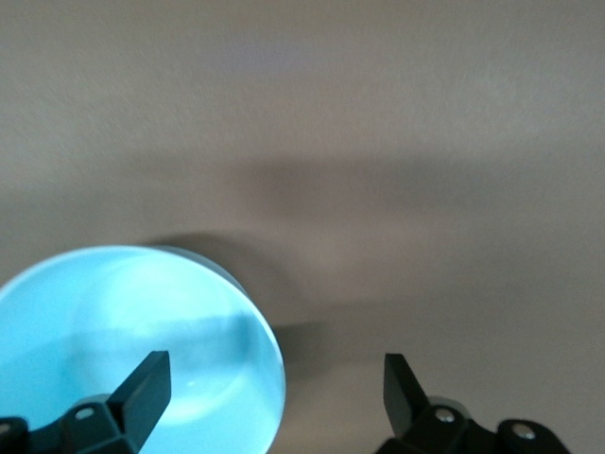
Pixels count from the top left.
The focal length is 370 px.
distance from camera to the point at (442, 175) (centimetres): 18.2
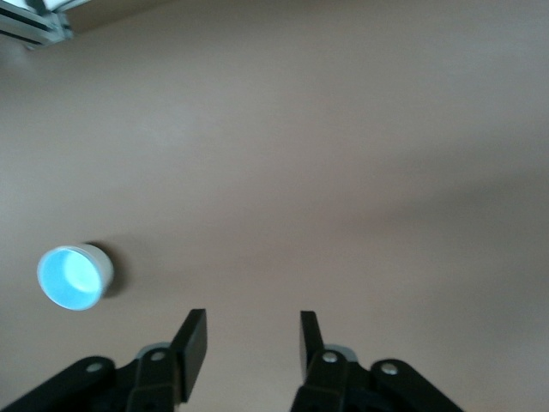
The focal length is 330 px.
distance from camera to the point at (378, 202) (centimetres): 56.6
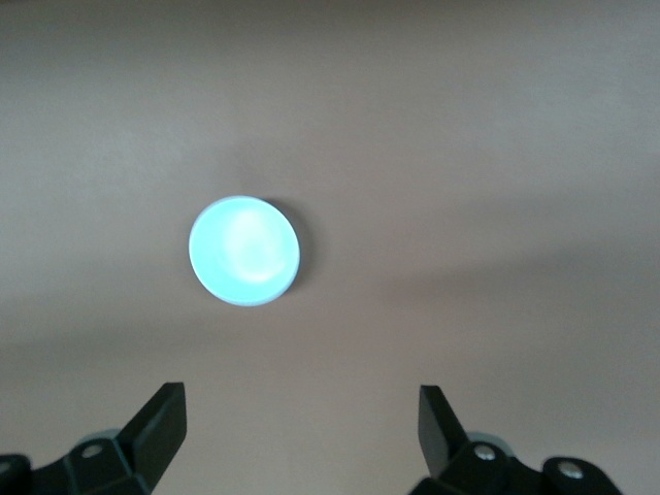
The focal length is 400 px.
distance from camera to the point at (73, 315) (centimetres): 50.2
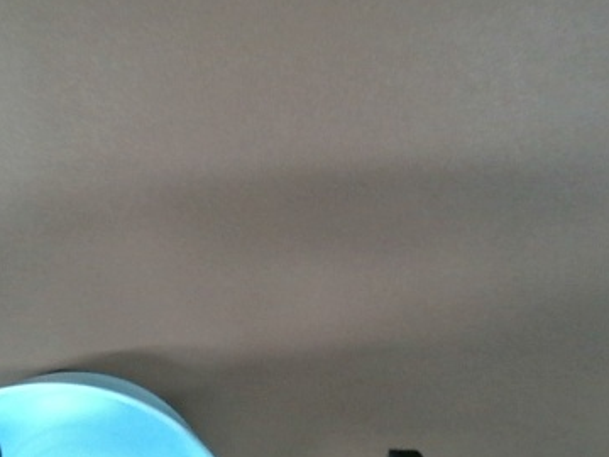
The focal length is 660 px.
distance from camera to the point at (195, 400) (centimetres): 23.7
